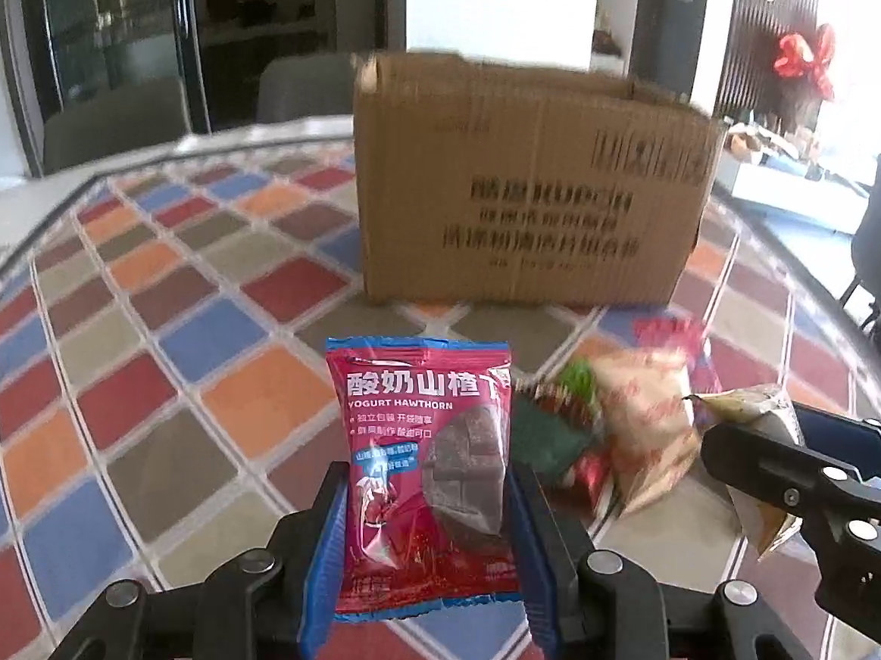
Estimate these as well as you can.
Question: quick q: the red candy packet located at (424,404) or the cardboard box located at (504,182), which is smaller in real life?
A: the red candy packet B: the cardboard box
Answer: A

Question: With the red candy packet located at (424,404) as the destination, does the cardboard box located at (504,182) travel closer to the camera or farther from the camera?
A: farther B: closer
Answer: B

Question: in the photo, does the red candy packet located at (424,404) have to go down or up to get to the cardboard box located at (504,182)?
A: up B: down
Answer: A

